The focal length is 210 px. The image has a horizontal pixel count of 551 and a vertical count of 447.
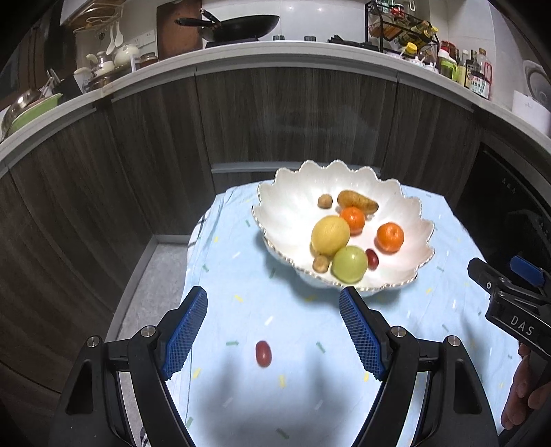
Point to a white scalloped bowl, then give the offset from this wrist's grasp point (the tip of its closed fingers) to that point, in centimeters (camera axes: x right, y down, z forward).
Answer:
(285, 209), offset (2.2, -7.5, 23.0)

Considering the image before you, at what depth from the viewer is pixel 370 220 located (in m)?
0.362

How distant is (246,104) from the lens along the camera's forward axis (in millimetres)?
522

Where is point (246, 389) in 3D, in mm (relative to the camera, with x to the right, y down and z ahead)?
(-28, 166, 180)

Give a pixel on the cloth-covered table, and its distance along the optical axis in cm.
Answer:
(240, 275), 28.8 cm

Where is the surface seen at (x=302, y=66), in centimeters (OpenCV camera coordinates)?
(8.0, -44.9, 43.4)

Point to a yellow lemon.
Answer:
[330, 235]

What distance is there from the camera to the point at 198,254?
309 millimetres

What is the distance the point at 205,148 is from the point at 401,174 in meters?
0.687

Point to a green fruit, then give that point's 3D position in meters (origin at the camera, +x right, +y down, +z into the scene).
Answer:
(350, 263), at (0.096, 0.038, 0.251)

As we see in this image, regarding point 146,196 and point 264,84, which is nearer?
point 264,84

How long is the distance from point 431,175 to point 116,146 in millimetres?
1206

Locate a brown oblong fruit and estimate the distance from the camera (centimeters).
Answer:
(356,202), 33.5 centimeters

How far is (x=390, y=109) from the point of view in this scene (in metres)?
0.486

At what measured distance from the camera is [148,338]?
64 mm

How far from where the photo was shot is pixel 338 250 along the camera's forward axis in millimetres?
277

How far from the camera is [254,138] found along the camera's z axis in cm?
60.1

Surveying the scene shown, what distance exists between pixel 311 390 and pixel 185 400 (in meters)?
0.138

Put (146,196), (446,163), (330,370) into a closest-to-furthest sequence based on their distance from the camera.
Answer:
(330,370) < (446,163) < (146,196)

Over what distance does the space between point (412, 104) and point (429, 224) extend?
46.8 cm

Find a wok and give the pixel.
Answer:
[238, 24]

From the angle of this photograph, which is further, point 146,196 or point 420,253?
point 146,196

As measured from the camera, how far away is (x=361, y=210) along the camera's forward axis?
1.111ft
